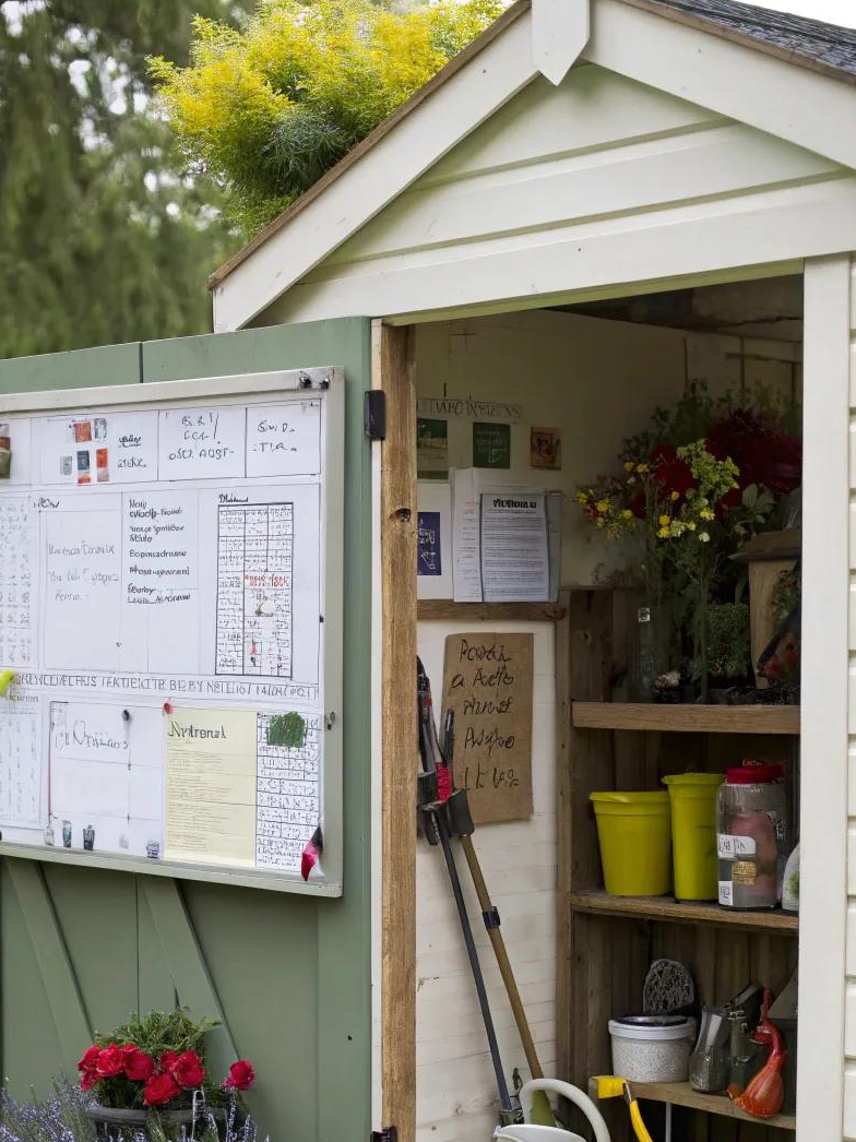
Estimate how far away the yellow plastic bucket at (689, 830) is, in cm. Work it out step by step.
Endpoints: (693, 772), (693, 903)
True span ≈ 33.3 cm
Span in the image = 903 - 772 = 131 px
Focal length ≈ 1880 px
Distance = focal length * true span / span in the image = 1880 * 33.3 / 131 = 477.9 cm
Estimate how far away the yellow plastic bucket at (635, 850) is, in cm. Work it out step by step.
Endpoints: (630, 791), (630, 898)
True span ≈ 28.5 cm
Span in the image = 898 - 791 = 107 px
Distance = focal length * true span / span in the image = 1880 * 28.5 / 107 = 500.7 cm
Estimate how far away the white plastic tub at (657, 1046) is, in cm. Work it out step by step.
Endpoints: (609, 1035), (696, 1035)
True span ≈ 22.7 cm
Span in the image = 696 - 609 = 87 px
Distance = focal length * true span / span in the image = 1880 * 22.7 / 87 = 490.5 cm
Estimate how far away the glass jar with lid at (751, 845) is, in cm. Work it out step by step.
Endpoints: (751, 761), (751, 911)
True span ≈ 36.3 cm
Span in the image = 911 - 761 = 150 px
Distance = focal length * true span / span in the image = 1880 * 36.3 / 150 = 455.0 cm
